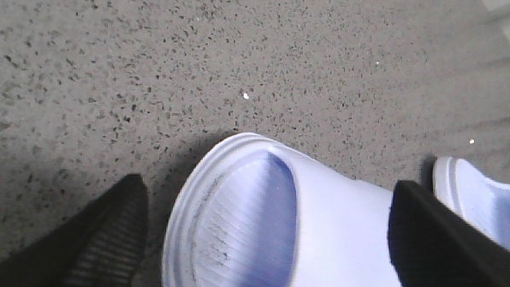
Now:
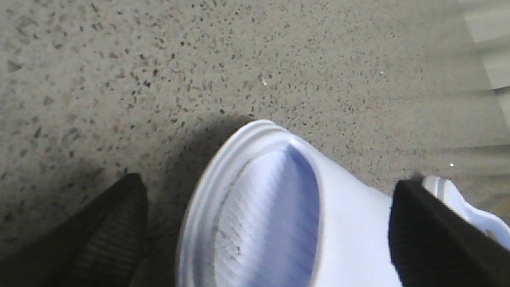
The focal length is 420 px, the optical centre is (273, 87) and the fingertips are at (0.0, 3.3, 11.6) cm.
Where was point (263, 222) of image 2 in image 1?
[252, 227]
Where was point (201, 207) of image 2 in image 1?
[177, 223]
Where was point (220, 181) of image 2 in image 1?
[193, 197]
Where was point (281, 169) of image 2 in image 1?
[266, 175]
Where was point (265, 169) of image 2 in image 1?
[248, 178]
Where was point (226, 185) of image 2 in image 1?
[197, 200]
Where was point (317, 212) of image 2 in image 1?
[296, 211]
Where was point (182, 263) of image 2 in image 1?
[165, 273]
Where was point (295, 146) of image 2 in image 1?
[274, 153]
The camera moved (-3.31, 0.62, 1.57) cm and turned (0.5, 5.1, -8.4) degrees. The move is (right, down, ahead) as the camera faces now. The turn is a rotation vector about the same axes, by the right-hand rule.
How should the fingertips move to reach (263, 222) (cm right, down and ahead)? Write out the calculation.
Match in image 1: (252, 227)
Lens distortion: small
Without the rotation = (252, 227) rotated by (-0.5, -5.1, 8.4) degrees = (193, 225)
Disparity in x = 193 - 263 = -70 px
Pixels from centre = 193 - 273 = -80 px
Depth = (focal length * move right - pixels from centre * move ahead) / disparity = (420 * (-3.31) - (-80) * 1.57) / (-70) = (-1390.2 - (-125.6)) / (-70) = -1264.6 / (-70) = 18.1 cm
Right of the camera = (x - centre x) * depth / focal length = (263 - 273) * 18.1 / 420 = -0.4 cm
Down from the camera = (y - centre y) * depth / focal length = (222 - 87) * 18.1 / 420 = 5.8 cm
From the fingertips = (right, down, depth) - fingertips = (-0.4, 5.8, 18.1) - (0.0, 3.3, 11.6) = (-0.4, 2.5, 6.5) cm
Between the fingers? no
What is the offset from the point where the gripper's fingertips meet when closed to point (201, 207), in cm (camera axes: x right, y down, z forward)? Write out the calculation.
Match in image 1: (177, 223)
Lens distortion: small
Without the rotation = (177, 223) rotated by (-0.5, -5.1, 8.4) degrees = (117, 212)
Disparity in x = 117 - 201 = -84 px
Pixels from centre = 117 - 273 = -156 px
Depth = (focal length * move right - pixels from centre * move ahead) / disparity = (420 * (-3.31) - (-156) * 1.57) / (-84) = (-1390.2 - (-244.92)) / (-84) = -1145.28 / (-84) = 13.6 cm
Right of the camera = (x - centre x) * depth / focal length = (201 - 273) * 13.6 / 420 = -2.3 cm
Down from the camera = (y - centre y) * depth / focal length = (207 - 87) * 13.6 / 420 = 3.9 cm
From the fingertips = (right, down, depth) - fingertips = (-2.3, 3.9, 13.6) - (0.0, 3.3, 11.6) = (-2.3, 0.6, 2.0) cm
Between the fingers? no
